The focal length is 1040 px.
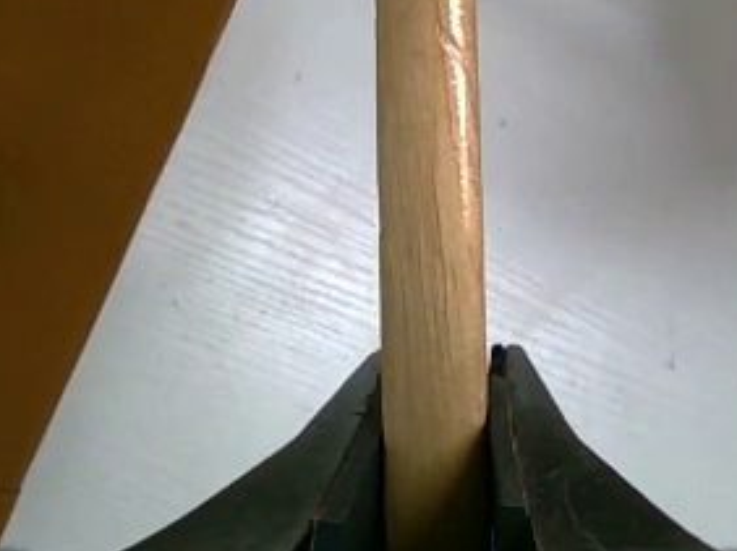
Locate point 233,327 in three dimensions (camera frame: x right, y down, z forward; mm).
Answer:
(-47, 18, 381)

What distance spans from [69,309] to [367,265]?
11.1 cm

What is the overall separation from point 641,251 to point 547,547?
377 millimetres

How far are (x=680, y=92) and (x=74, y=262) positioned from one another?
0.908ft

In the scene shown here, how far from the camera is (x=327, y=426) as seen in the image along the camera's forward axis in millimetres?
113

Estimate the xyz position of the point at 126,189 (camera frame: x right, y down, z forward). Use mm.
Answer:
(-79, -29, 352)

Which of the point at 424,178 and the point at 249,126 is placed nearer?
the point at 424,178

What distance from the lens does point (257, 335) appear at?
1.253 feet

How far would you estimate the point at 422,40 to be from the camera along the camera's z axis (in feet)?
0.382

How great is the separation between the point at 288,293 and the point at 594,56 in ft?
0.584

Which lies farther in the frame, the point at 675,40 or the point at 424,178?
the point at 675,40

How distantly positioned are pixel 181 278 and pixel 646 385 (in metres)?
0.194

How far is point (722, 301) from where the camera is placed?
44.7 cm

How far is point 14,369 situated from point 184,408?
0.192 ft

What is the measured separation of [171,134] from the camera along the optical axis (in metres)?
0.356

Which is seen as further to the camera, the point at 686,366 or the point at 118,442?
the point at 686,366

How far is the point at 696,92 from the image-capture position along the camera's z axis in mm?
465

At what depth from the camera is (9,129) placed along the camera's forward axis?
0.342 metres

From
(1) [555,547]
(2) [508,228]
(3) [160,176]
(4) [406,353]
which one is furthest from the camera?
(2) [508,228]

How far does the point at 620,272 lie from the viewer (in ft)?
1.423

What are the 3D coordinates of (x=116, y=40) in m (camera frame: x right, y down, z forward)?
(-0.083, -0.078, 0.350)

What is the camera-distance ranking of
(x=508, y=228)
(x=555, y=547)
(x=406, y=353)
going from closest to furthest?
1. (x=555, y=547)
2. (x=406, y=353)
3. (x=508, y=228)

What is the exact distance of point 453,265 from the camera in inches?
4.51
